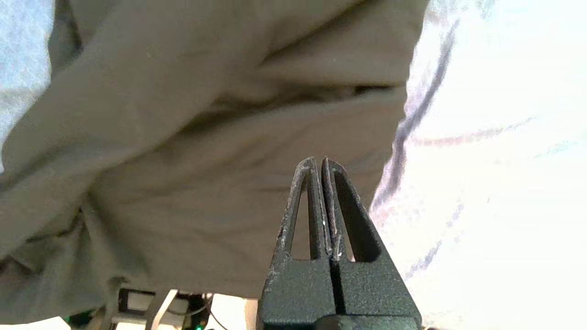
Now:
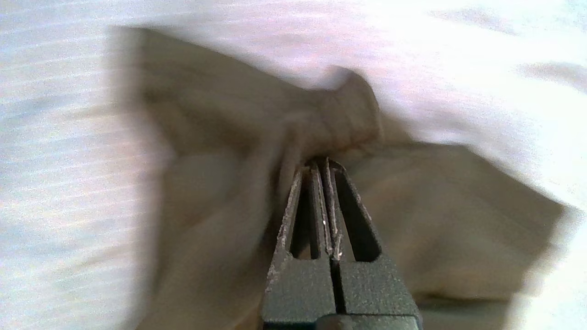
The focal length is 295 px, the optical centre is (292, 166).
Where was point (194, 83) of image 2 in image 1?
out of view
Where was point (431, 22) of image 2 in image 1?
out of view
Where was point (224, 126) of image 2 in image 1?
out of view
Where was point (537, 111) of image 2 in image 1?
out of view
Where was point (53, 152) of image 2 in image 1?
out of view
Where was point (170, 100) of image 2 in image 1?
out of view
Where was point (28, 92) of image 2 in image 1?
out of view
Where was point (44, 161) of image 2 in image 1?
out of view
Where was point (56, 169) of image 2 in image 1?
out of view
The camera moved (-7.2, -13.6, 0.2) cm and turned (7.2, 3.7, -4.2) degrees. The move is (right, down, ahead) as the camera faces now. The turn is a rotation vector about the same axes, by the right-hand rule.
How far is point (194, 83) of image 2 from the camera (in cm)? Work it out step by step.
In image 1: out of view, so can't triangulate
Depth ≈ 16.0 cm
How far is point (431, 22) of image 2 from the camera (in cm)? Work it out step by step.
In image 1: out of view, so can't triangulate
Depth ≈ 18.6 cm
